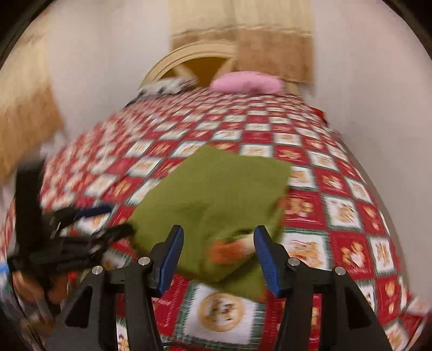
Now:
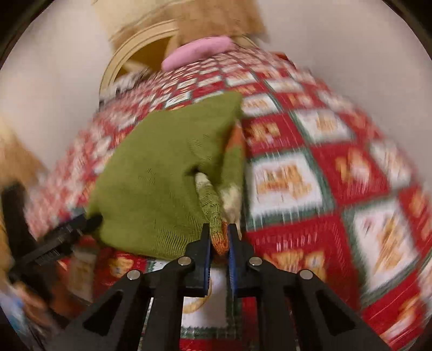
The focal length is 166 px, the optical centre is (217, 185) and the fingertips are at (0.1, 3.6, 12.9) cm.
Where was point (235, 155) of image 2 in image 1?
[274, 223]
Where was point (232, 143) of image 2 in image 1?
[275, 213]
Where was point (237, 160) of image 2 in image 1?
[275, 227]
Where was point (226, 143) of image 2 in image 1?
[271, 213]
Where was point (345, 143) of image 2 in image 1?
[354, 233]
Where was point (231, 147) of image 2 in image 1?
[273, 216]
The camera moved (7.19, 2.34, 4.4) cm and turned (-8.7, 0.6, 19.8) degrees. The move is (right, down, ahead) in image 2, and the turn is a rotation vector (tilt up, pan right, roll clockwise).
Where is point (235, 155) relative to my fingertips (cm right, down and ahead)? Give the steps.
Match in image 1: (274, 223)
Lens distortion: too large to triangulate
Estimated depth: about 17.0 cm
Right of the camera = (x - centre x) * depth / focal length = (235 - 217) * 17.0 / 166 = 1.8 cm
Down from the camera = (y - centre y) * depth / focal length = (155 - 185) * 17.0 / 166 = -3.1 cm
Offset = (right, down, depth) - fingertips = (1.8, -3.1, 17.0) - (0.1, 3.6, 12.9) = (1.7, -6.7, 4.1) cm
Between the fingers? no
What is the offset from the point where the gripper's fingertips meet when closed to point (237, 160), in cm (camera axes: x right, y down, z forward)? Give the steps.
Match in image 1: (275, 227)
Lens distortion: too large to triangulate
Estimated depth: about 16.6 cm
Right of the camera = (x - centre x) * depth / focal length = (237 - 217) * 16.6 / 166 = 2.0 cm
Down from the camera = (y - centre y) * depth / focal length = (160 - 185) * 16.6 / 166 = -2.5 cm
Offset = (right, down, depth) - fingertips = (2.0, -2.5, 16.6) - (0.1, 3.6, 12.9) = (1.9, -6.1, 3.7) cm
Between the fingers? no
